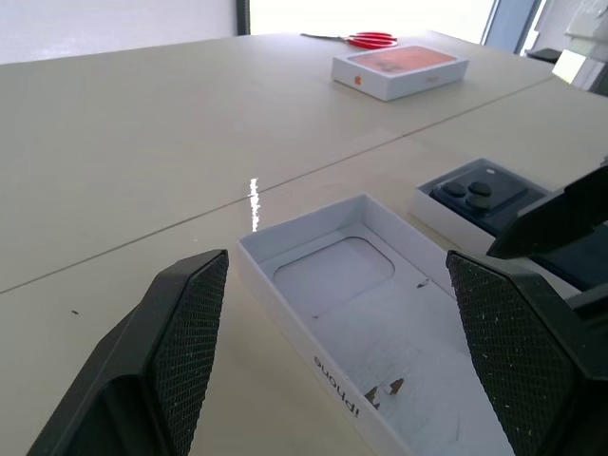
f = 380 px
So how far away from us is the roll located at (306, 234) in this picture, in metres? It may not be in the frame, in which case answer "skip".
skip

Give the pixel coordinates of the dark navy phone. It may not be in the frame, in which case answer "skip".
(475, 196)

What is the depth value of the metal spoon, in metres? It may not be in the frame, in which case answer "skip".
skip

